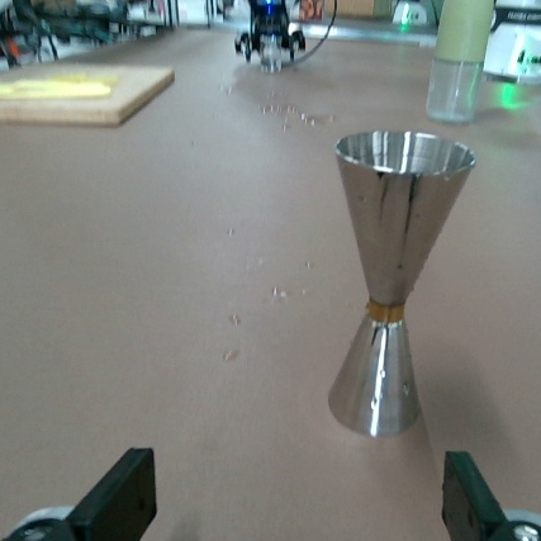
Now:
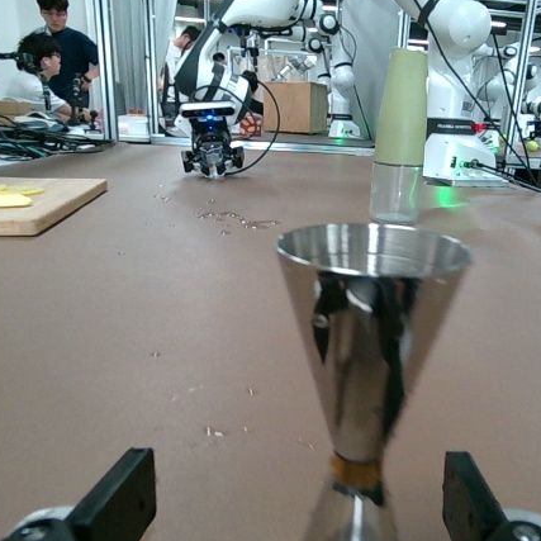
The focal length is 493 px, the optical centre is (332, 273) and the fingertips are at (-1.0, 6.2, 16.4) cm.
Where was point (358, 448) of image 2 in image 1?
[386, 294]
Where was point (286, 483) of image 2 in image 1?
[334, 330]
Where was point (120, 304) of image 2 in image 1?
[198, 189]
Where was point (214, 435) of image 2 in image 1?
[279, 294]
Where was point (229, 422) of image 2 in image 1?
[291, 286]
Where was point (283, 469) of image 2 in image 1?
[332, 321]
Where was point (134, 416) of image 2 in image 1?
[216, 278]
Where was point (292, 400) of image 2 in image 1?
[341, 273]
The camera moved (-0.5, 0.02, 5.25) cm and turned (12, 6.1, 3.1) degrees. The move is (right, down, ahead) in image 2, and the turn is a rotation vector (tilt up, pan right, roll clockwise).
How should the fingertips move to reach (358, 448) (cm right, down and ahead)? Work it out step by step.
Match in image 1: (386, 294)
Lens distortion: small
Without the rotation = (386, 294) rotated by (-12, -6.1, -3.1) degrees = (338, 398)
Parallax in y = 398 - 448 = -50 px
Pixels from centre = 398 - 273 = 125 px
Depth = (focal length * move down - pixels from centre * move ahead) / parallax = (493 * 0.02 - 125 * 5.25) / (-50) = (9.86 - 656.25) / (-50) = -646.39 / (-50) = 12.9 cm
Right of the camera = (x - centre x) * depth / focal length = (358 - 332) * 12.9 / 493 = 0.7 cm
Down from the camera = (y - centre y) * depth / focal length = (448 - 273) * 12.9 / 493 = 4.6 cm
Offset = (right, down, depth) - fingertips = (0.7, 4.6, 12.9) - (-1.0, 6.2, 16.4) = (1.7, -1.6, -3.5) cm
Between the fingers? no
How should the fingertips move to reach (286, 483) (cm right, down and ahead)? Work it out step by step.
Match in image 1: (334, 330)
Lens distortion: small
Without the rotation = (334, 330) rotated by (-12, -6.1, -3.1) degrees = (286, 441)
Parallax in y = 441 - 483 = -42 px
Pixels from centre = 441 - 273 = 168 px
Depth = (focal length * move down - pixels from centre * move ahead) / parallax = (493 * 0.02 - 168 * 5.25) / (-42) = (9.86 - 882) / (-42) = -872.14 / (-42) = 20.8 cm
Right of the camera = (x - centre x) * depth / focal length = (286 - 332) * 20.8 / 493 = -1.9 cm
Down from the camera = (y - centre y) * depth / focal length = (483 - 273) * 20.8 / 493 = 8.9 cm
Offset = (right, down, depth) - fingertips = (-1.9, 8.9, 20.8) - (-1.0, 6.2, 16.4) = (-0.9, 2.7, 4.4) cm
Between the fingers? no
